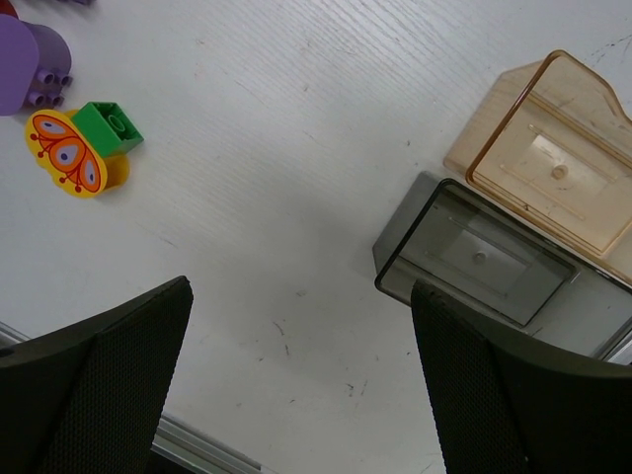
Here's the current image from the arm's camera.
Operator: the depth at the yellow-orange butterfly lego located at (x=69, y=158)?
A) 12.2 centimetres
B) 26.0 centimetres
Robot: B
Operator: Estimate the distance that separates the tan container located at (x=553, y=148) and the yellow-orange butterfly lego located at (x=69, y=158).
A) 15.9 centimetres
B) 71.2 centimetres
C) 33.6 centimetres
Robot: C
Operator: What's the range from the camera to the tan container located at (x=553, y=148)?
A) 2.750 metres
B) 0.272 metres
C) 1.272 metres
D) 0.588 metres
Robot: B
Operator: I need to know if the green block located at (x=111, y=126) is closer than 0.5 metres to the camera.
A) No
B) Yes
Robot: B
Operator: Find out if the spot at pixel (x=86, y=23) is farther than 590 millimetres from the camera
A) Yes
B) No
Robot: B
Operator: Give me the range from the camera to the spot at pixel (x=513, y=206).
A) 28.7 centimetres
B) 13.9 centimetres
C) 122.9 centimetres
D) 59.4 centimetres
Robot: A
